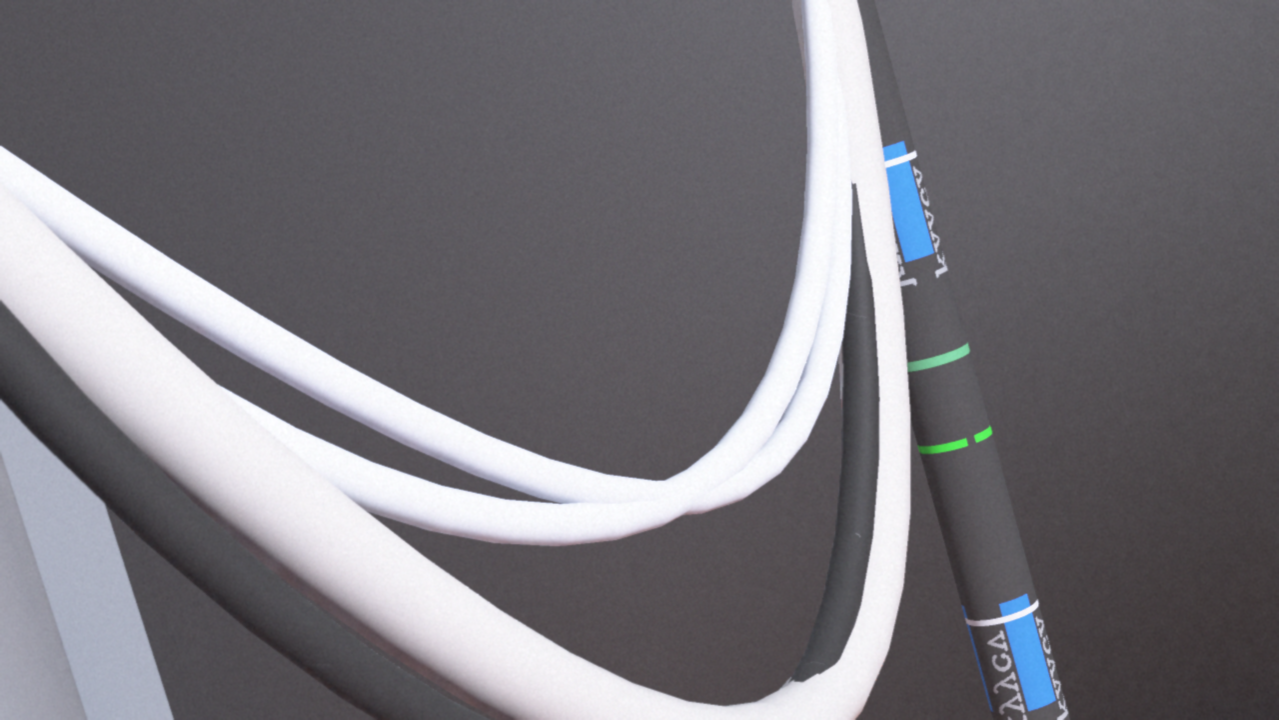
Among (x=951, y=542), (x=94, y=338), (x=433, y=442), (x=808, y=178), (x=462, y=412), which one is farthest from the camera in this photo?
(x=462, y=412)

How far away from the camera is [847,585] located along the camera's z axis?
1.435ft

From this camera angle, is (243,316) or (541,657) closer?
(243,316)

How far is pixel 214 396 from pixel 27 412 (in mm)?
26

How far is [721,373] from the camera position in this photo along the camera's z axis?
0.938 meters

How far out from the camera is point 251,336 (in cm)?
29.4

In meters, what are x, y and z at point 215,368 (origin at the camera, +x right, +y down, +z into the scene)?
(-0.165, 0.003, 0.933)

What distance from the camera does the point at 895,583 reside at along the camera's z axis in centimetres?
44.6

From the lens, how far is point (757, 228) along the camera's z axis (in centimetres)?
93.1

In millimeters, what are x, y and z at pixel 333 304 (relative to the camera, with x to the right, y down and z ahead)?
(-119, -21, 931)

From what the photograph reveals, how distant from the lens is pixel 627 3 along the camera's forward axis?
36.22 inches

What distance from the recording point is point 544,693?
1.089 feet

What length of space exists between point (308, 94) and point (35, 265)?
2.211 feet

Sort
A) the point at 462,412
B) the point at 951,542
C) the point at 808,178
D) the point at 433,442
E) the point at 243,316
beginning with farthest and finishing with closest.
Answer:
1. the point at 462,412
2. the point at 951,542
3. the point at 808,178
4. the point at 433,442
5. the point at 243,316

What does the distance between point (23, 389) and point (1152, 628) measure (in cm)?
75.4

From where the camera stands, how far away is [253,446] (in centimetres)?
28.3

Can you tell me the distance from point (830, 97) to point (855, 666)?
117 millimetres

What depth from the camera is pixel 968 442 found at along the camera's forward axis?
0.498 metres

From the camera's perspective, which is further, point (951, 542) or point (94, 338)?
point (951, 542)

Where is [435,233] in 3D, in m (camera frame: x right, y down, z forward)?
(-0.079, -0.049, 0.929)

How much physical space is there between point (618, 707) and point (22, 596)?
0.419ft

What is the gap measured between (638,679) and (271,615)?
673mm
